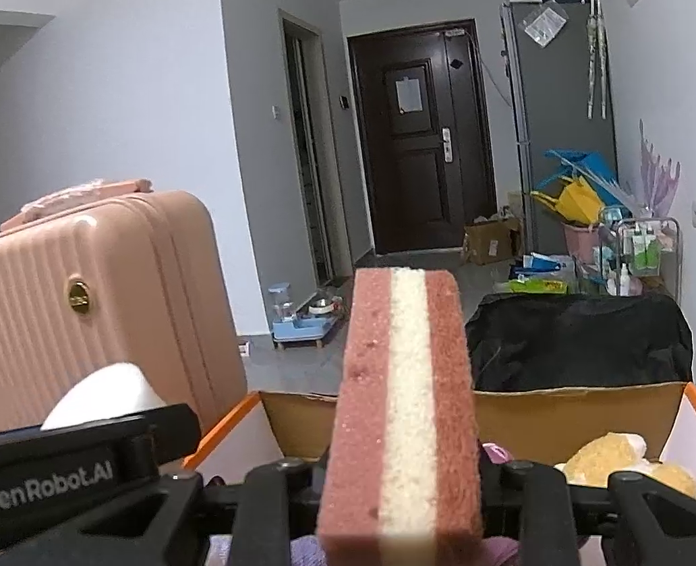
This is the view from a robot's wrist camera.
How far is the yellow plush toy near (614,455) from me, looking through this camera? 25.1 cm
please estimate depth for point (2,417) 40.7 cm
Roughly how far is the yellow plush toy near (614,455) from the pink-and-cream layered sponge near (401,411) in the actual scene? 22.0 cm
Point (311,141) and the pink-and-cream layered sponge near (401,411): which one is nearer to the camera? the pink-and-cream layered sponge near (401,411)
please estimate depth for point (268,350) 290.9 cm
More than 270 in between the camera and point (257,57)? no
